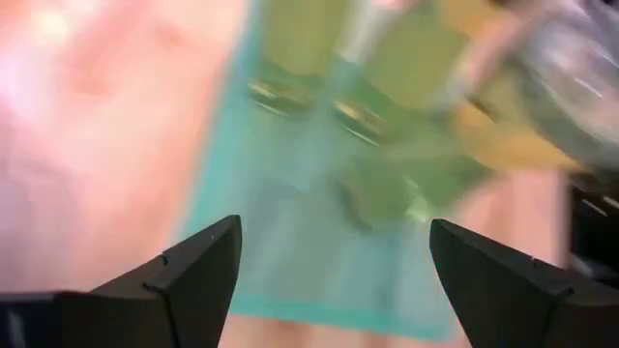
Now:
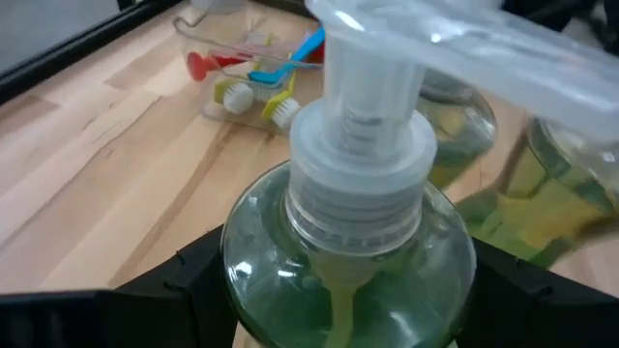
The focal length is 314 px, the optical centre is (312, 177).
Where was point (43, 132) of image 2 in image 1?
out of view
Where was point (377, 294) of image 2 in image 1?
out of view
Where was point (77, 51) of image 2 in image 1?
out of view
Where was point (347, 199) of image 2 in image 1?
out of view
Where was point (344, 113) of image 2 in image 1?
out of view
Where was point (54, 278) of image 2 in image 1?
out of view
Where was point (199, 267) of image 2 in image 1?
on the gripper
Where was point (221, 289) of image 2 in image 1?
on the gripper
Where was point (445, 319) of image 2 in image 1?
moved
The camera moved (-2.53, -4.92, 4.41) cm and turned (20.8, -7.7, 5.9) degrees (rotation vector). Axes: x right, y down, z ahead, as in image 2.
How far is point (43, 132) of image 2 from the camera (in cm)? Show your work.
Match in image 1: out of view, so can't triangulate
Estimated depth ≈ 31.8 cm
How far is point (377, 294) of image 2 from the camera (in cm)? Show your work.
Match in image 1: out of view, so can't triangulate
Estimated depth ≈ 7.3 cm
